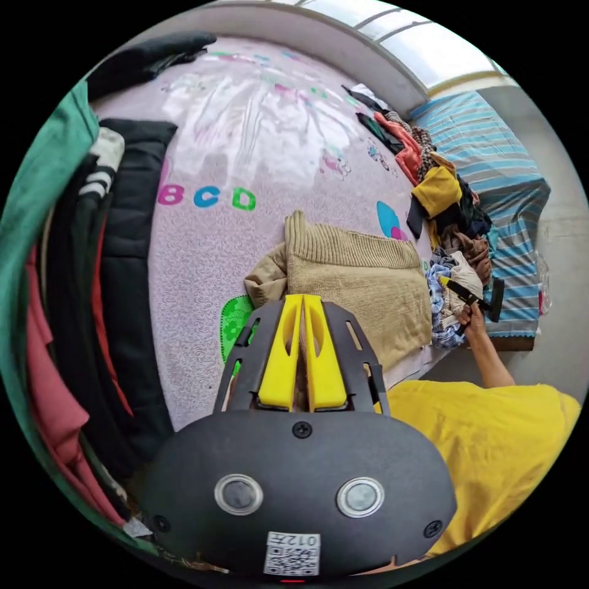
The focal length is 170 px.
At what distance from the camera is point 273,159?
0.271 meters

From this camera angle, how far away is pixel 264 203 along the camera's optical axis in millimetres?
256

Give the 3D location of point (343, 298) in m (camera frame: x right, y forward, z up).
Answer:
(0.076, 0.272, 0.003)

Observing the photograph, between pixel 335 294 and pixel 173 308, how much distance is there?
23.5 cm

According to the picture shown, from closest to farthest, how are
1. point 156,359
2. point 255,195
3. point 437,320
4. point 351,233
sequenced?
point 156,359, point 255,195, point 351,233, point 437,320

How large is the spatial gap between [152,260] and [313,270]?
0.233 metres

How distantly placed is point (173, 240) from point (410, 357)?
638 mm

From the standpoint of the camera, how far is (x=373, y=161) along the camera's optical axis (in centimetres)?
46.2

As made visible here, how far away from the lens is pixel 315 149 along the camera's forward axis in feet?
1.079

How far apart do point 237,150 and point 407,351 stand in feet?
2.018

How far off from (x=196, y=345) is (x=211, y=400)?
0.255ft

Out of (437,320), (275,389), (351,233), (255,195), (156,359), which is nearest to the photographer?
(275,389)

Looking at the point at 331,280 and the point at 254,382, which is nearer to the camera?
the point at 254,382

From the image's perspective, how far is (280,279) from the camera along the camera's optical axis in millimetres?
235

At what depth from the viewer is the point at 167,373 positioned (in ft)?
0.606

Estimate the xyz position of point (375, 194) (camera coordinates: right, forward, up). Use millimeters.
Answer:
(237, 431, 316)

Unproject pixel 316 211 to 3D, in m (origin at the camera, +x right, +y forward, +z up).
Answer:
(0.039, 0.312, 0.174)

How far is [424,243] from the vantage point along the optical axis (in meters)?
0.584

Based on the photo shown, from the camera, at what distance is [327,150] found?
1.150 feet

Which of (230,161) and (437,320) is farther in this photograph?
(437,320)

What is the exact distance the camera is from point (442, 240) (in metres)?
0.677

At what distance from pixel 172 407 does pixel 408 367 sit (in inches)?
23.27

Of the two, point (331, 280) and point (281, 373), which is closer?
point (281, 373)
